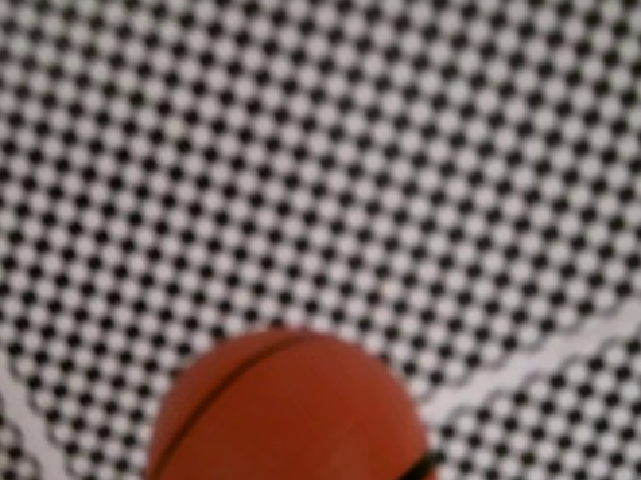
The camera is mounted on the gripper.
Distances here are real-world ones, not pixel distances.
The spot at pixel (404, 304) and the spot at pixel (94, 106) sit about 118 mm from each other.
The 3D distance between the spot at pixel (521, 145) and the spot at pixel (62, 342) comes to 161 mm.
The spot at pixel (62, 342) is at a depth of 149 mm.
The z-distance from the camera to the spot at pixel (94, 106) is 145 mm.
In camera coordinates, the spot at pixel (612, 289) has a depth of 158 mm.
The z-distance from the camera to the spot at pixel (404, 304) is 156 mm.
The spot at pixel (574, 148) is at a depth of 155 mm.
